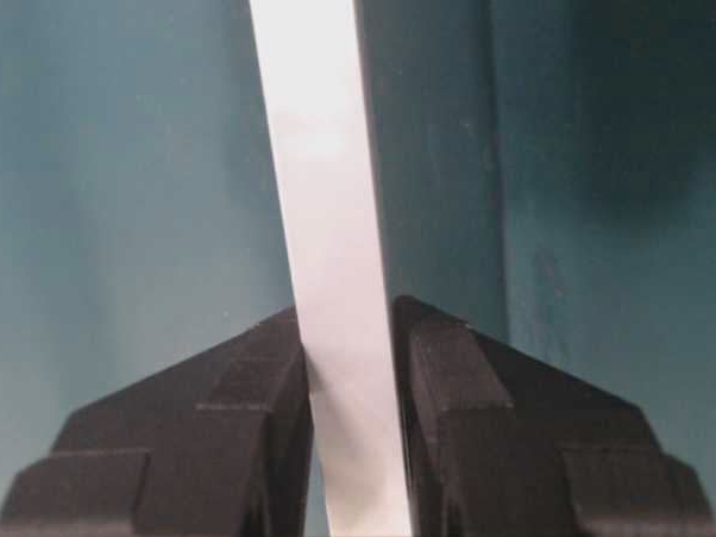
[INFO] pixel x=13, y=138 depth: 192 millimetres
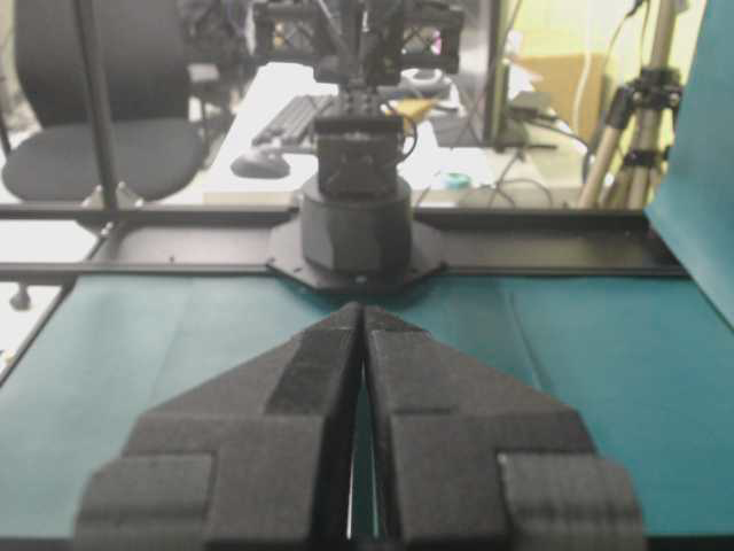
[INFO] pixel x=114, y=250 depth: 726 millimetres
